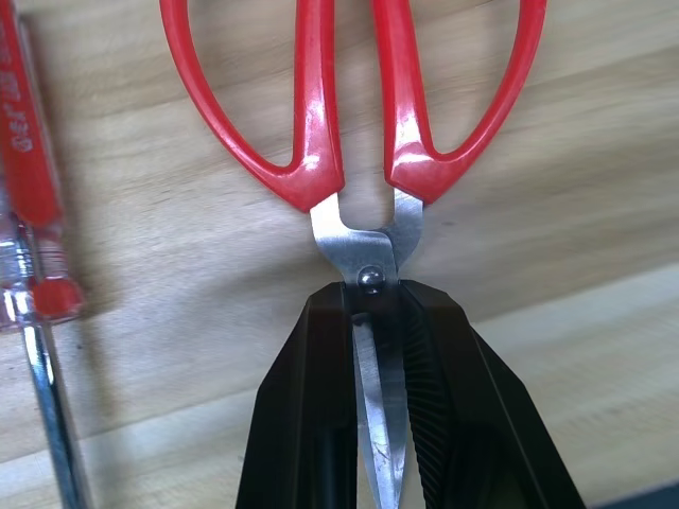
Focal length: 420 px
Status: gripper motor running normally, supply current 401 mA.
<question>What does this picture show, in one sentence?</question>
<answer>It shows a black gripper positioned around the blades of red-handled scissors on a wooden surface, with a screwdriver lying nearby.</answer>
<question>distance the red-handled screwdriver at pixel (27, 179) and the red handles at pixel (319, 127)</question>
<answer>I get 7.1 centimetres.</answer>
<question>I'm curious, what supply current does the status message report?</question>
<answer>The reported supply current is 401 mA.</answer>
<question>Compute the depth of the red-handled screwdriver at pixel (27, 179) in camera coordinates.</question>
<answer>Close to 9.9 centimetres.</answer>
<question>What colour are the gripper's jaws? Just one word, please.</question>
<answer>Black</answer>
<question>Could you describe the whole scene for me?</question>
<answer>A pair of scissors with red handles lies on a light wooden surface, with the black jaws of a gripper on either side of its blades. To the left, partly out of view, is a screwdriver with a red and clear handle and a metal shaft.</answer>
